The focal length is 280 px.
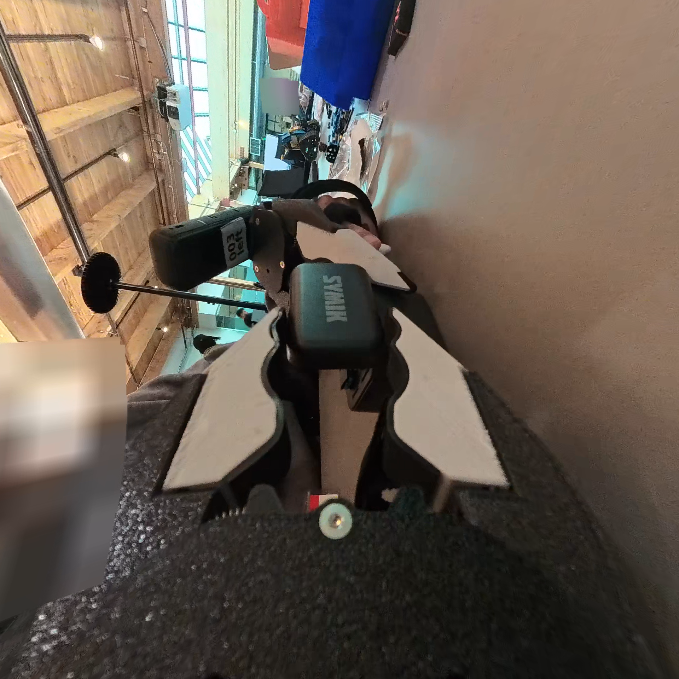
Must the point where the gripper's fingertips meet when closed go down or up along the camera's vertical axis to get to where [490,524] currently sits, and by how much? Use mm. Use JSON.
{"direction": "down", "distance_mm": 51}

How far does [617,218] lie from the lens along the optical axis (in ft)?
0.288

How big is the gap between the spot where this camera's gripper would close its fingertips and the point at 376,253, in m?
0.058

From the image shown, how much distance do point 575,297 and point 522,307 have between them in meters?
0.020

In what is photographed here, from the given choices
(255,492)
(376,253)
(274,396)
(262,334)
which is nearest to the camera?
(255,492)

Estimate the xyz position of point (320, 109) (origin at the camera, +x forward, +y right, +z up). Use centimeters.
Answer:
(122.1, -8.3, 98.6)

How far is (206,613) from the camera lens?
0.041 meters

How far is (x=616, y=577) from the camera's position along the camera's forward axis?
76mm

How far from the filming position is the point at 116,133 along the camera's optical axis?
437.9cm

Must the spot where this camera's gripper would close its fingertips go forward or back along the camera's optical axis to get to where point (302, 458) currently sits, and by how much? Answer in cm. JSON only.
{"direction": "forward", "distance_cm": 28.4}

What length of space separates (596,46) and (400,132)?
20.6 centimetres

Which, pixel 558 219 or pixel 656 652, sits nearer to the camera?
pixel 656 652

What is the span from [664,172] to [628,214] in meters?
0.011

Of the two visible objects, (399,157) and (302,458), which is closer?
(399,157)

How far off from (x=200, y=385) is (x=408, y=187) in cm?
23.8

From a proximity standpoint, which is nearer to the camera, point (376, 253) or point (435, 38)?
point (376, 253)

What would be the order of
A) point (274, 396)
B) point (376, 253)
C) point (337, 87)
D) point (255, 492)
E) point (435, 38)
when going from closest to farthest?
point (255, 492) → point (274, 396) → point (376, 253) → point (435, 38) → point (337, 87)

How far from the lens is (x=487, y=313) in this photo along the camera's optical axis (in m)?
0.136

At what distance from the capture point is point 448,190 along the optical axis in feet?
0.596

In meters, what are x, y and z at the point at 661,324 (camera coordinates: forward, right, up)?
(0.075, 0.085, 0.004)

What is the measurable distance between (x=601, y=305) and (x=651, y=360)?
21mm

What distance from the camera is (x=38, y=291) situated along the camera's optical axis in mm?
2083

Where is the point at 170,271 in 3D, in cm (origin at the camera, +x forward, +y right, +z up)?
(20.4, -12.1, 4.9)

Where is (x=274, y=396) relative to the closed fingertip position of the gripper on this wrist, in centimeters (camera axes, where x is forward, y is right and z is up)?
(-6.5, -1.9, -3.2)

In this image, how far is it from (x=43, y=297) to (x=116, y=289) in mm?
663

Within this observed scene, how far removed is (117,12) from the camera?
3967 millimetres

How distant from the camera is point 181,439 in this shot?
2.78 inches
